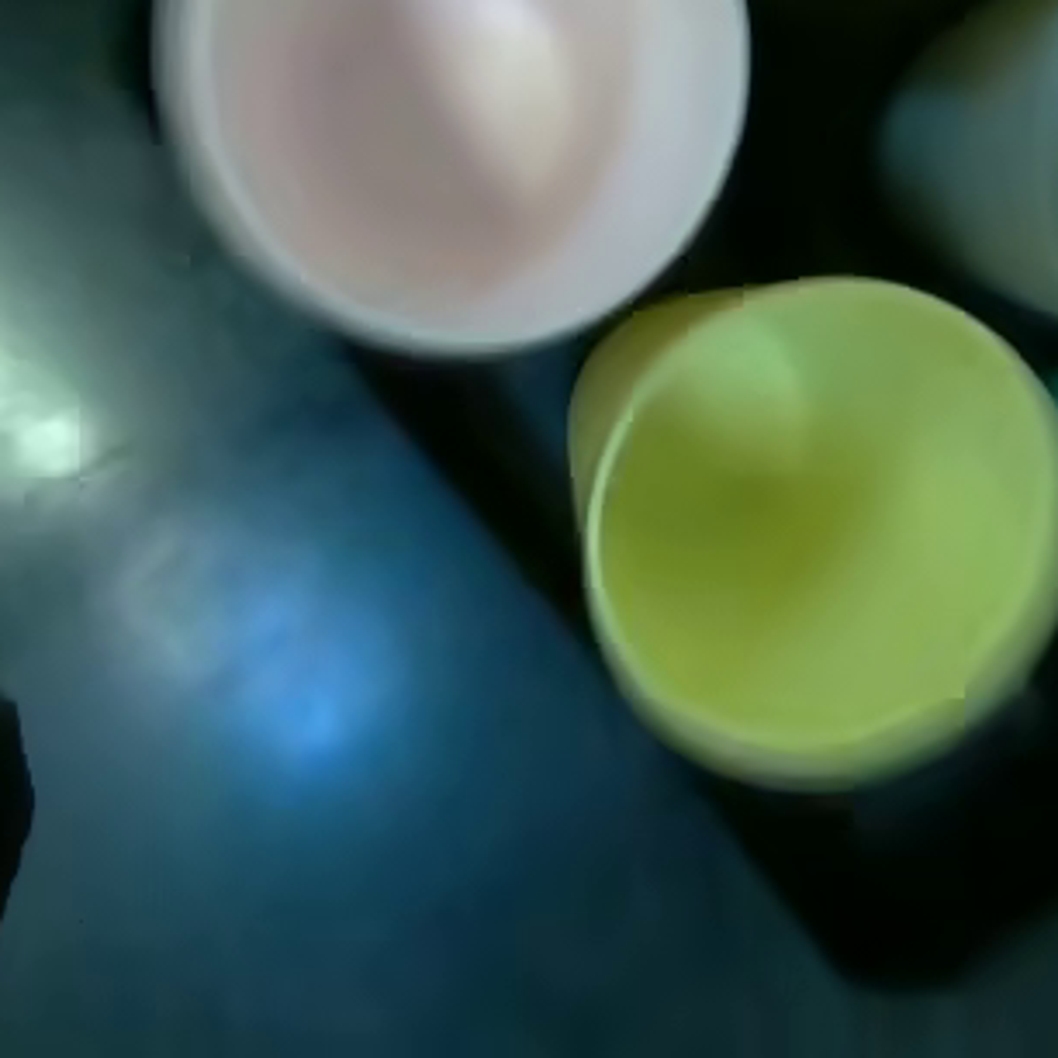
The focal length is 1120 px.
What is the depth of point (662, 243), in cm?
16.0
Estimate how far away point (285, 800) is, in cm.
25.9
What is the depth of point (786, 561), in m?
0.20
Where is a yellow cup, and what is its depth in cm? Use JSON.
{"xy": [917, 492], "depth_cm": 18.6}
